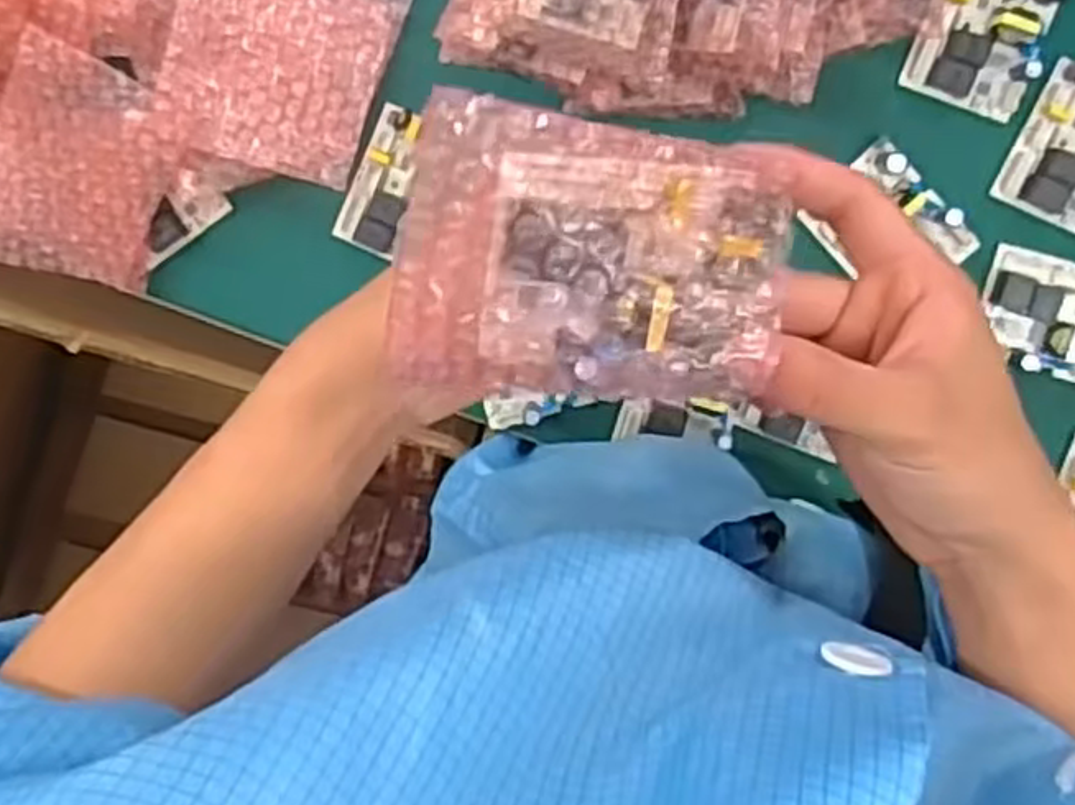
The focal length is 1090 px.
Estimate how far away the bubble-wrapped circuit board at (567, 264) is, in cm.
31.6
